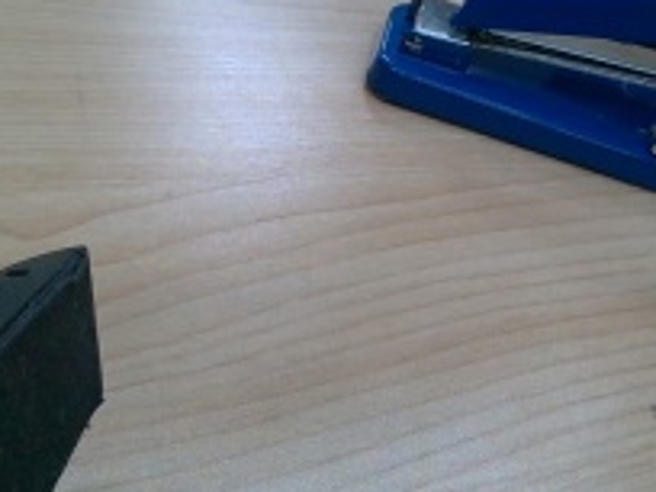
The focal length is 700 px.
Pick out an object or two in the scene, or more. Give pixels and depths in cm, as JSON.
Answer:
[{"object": "stapler", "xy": [619, 72], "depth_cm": 21.0}]

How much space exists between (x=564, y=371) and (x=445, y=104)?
0.298ft

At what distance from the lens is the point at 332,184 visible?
0.598 feet

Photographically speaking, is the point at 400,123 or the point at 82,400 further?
the point at 400,123

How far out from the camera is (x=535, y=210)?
0.633 ft

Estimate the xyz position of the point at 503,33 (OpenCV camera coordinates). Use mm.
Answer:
(51, -62, 208)

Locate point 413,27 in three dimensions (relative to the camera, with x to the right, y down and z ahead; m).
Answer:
(0.025, -0.065, 0.212)

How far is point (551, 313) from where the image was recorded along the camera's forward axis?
16.6cm

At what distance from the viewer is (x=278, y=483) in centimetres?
12.2

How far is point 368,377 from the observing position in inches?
5.59

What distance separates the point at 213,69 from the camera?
0.207 m

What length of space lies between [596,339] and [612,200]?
5.6cm

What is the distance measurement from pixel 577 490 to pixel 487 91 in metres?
0.120

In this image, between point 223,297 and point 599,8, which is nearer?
point 223,297

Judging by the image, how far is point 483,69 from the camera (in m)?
0.214

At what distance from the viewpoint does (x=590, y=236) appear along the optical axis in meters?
0.190

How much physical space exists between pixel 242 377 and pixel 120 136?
7.7 centimetres

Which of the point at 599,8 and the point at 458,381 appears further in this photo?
the point at 599,8
